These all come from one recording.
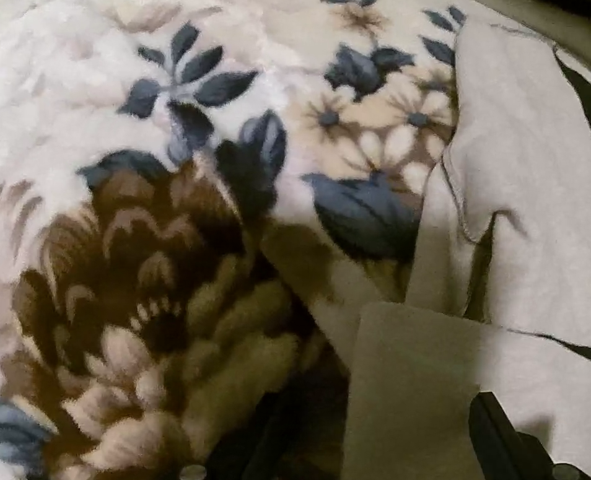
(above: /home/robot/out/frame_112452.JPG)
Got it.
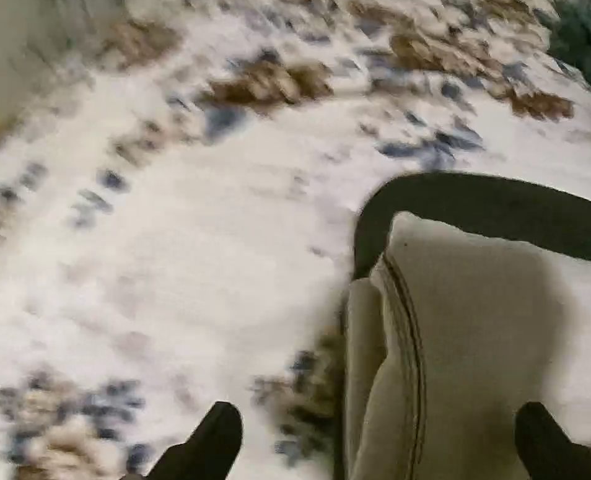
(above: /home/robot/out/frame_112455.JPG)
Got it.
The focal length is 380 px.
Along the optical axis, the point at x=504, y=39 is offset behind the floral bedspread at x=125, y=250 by 7.0 inches.
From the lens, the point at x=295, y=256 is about 12.0 inches away.
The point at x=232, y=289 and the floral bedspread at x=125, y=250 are 4.6 inches apart.
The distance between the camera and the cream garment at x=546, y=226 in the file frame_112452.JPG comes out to 6.1 inches.
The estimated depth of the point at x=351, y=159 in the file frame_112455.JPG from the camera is 14.2 inches.
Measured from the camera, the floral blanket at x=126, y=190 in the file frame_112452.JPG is 5.4 inches away.
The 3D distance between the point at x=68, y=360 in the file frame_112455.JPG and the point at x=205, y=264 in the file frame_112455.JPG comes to 5.8 inches.
